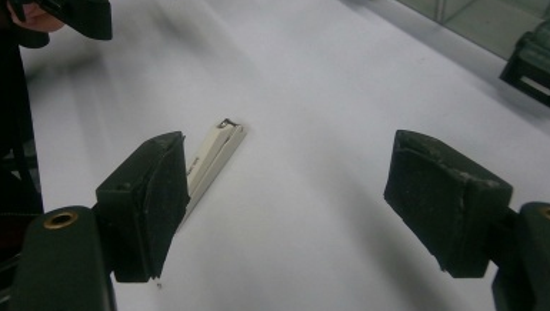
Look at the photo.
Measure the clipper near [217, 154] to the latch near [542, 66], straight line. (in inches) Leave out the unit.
5.8
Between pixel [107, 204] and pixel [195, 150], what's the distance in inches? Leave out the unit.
4.9
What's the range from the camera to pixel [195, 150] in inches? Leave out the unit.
7.5
